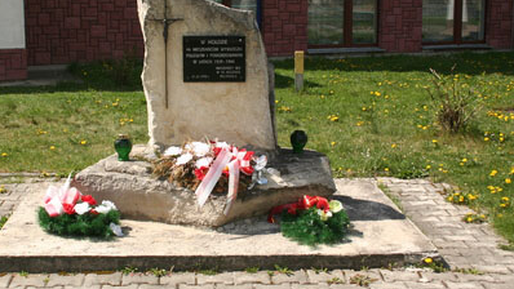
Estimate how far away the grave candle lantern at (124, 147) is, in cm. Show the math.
Endpoints: (123, 134), (123, 161)
True size ≈ 22.8 cm
Size in the image = 161 − 134 = 27 px
Focal length ≈ 740 px
Distance = focal length × true size ÷ size in the image = 740 × 22.8 ÷ 27 = 624.9 cm
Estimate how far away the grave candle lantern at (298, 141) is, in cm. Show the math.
Endpoints: (298, 129), (298, 153)
True size ≈ 21.4 cm
Size in the image = 153 − 129 = 24 px
Distance = focal length × true size ÷ size in the image = 740 × 21.4 ÷ 24 = 659.8 cm
